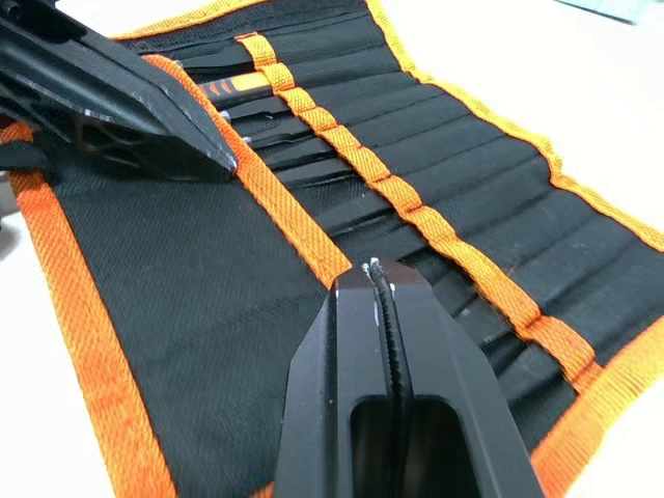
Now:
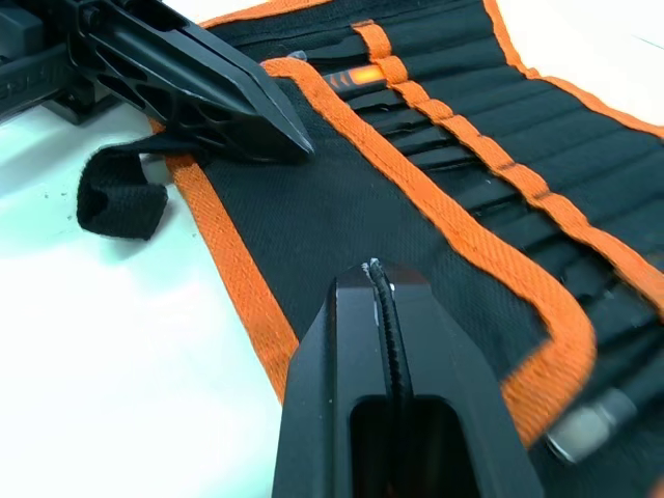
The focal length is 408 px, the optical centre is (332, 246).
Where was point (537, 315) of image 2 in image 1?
hidden
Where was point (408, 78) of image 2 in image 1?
[295, 84]
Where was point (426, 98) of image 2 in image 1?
[312, 105]
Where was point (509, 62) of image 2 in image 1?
[404, 69]
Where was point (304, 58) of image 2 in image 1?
[185, 66]
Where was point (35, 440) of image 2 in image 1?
out of view
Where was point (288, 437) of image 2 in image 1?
on the gripper
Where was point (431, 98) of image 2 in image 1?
[316, 105]
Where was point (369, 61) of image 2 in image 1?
[254, 69]
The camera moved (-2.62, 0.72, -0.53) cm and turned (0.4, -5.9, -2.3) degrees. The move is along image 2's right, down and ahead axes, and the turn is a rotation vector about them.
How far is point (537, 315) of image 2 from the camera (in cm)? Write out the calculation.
In image 1: hidden, so can't triangulate
Estimated depth ≈ 9.8 cm
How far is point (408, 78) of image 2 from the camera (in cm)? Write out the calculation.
In image 1: (295, 84)
Lens distortion: small
Corrected for the turn = (295, 84) rotated by (-0.4, 5.9, 2.3) degrees = (344, 87)
Disparity in x = 344 − 408 = -64 px
Pixels from centre = 344 − 332 = 12 px
Depth = (focal length × move right − pixels from centre × move ahead) ÷ disparity = (408 × (-2.62) − 12 × (-0.53)) ÷ (-64) = (-1068.96 − (-6.36)) ÷ (-64) = -1062.6 ÷ (-64) = 16.6 cm
